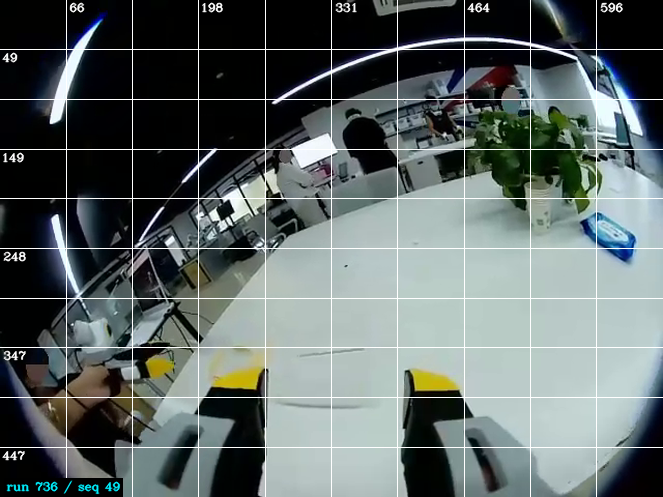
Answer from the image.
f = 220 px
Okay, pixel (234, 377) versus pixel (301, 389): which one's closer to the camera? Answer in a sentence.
That's pixel (234, 377).
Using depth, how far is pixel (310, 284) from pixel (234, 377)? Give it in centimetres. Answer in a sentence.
I'd say 55.6 centimetres.
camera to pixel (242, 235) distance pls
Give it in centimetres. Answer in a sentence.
It's 435.0 centimetres away.
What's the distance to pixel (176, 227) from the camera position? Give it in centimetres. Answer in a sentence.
It's roughly 467.8 centimetres from the lens.
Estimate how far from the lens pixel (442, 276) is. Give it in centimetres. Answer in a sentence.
Pixel (442, 276) sits about 40.9 centimetres away.
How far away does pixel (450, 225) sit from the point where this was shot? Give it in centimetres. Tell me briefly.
Around 57.9 centimetres.
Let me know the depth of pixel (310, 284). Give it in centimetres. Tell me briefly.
Close to 64.4 centimetres.
